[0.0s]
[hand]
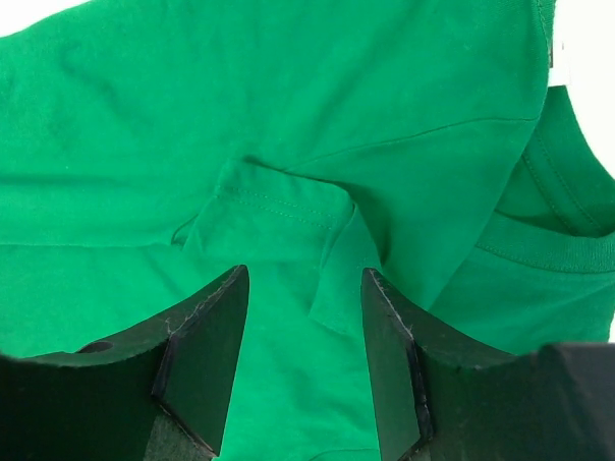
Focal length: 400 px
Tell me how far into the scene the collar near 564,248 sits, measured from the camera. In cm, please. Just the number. 18.0
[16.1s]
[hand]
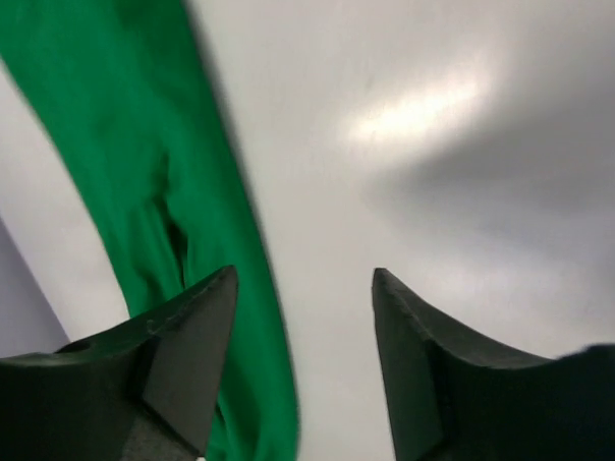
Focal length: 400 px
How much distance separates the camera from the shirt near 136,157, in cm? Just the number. 27.1
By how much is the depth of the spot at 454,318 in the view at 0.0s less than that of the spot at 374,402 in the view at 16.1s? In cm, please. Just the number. 4.1
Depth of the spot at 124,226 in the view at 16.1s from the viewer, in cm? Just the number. 32.1
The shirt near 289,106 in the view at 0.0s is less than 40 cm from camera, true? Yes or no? Yes.
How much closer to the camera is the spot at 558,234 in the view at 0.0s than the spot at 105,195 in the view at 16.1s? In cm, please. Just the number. 14.5
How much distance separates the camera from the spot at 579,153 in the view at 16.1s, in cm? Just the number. 13.0
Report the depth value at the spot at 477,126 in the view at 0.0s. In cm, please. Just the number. 17.9
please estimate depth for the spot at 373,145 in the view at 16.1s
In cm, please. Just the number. 17.6
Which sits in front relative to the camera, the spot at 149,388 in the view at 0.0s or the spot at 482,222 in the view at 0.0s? spot at 149,388 in the view at 0.0s
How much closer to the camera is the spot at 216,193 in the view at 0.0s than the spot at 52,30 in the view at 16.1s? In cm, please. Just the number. 5.3
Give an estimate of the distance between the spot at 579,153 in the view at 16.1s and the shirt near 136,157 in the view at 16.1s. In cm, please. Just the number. 25.1
